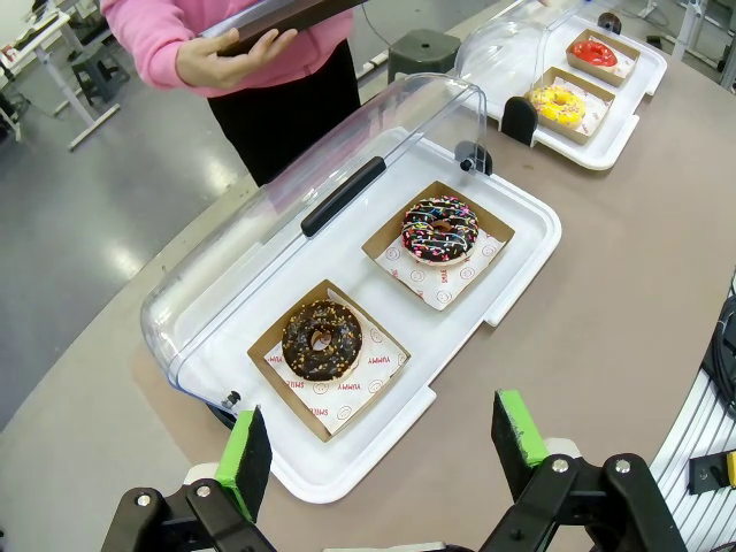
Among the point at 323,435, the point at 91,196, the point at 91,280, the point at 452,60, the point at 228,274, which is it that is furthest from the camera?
the point at 91,196

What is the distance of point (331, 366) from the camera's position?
1.459ft

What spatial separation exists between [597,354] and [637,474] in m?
0.410

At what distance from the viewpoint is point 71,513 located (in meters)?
1.221

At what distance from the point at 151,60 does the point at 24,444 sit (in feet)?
6.482

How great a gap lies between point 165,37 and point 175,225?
1.553 metres

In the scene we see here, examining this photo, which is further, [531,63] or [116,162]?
[116,162]

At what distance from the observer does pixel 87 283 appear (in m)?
1.748

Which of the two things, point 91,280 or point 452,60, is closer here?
point 452,60

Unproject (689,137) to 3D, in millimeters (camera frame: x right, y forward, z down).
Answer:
(580, 557, -260)

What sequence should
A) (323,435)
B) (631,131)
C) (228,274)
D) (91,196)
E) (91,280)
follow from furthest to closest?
1. (91,196)
2. (91,280)
3. (631,131)
4. (323,435)
5. (228,274)

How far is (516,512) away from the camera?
74mm

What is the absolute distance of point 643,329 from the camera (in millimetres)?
435

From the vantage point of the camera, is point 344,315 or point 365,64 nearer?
point 344,315

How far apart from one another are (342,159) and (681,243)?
0.488 m

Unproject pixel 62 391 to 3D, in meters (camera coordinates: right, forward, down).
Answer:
(-1.384, 1.483, 0.499)

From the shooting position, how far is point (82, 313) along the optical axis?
166.9 centimetres

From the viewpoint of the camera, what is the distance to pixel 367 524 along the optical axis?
1.277ft

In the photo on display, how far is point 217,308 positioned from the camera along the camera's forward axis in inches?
12.62

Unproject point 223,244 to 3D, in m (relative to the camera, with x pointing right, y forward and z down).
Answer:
(-0.126, 0.348, -0.032)

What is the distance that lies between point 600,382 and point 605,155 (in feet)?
1.086

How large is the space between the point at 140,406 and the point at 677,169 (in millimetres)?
1784

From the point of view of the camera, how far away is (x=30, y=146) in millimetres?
2538
